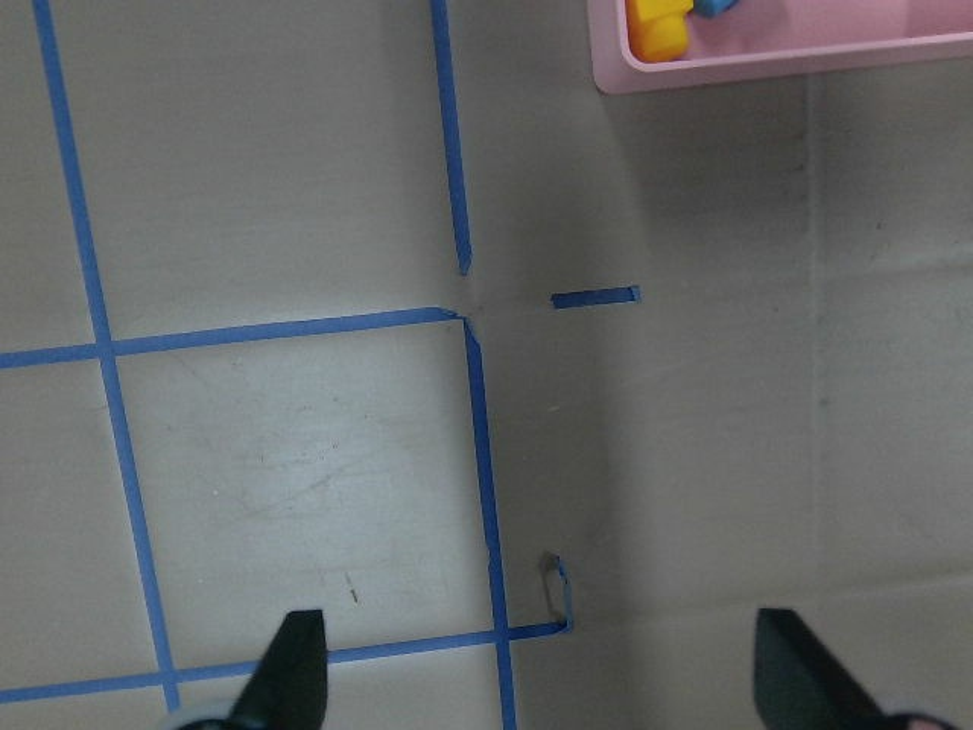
**How far forward of the tool tip is the yellow block at (662, 29), along the tool axis?**
261 mm

**Should the hand be moved left or right to match up with the yellow block at (662, 29)?**
right

**From the gripper's perspective, how far above or below its aim is the yellow block at (662, 29)?**
219 mm up

